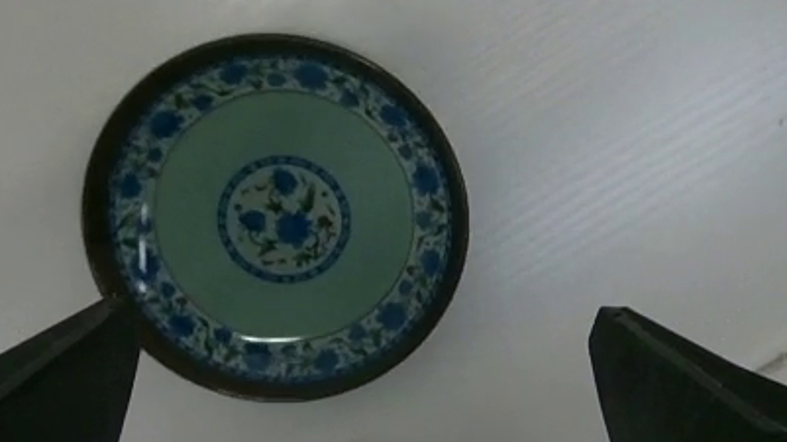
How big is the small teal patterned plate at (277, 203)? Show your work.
Actual size ~ 14.9 cm
Edges: (83, 218), (466, 218)
Apparent size = 466 - 83 = 383 px
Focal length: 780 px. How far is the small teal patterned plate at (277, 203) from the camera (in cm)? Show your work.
Distance = focal length * actual size / apparent size = 780 * 14.9 / 383 = 30.3 cm
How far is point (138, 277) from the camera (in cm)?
31.2
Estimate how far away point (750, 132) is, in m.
0.304
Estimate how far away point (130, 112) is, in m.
0.289
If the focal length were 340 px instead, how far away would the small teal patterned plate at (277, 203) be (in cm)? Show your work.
Distance = focal length * actual size / apparent size = 340 * 14.9 / 383 = 13.2 cm
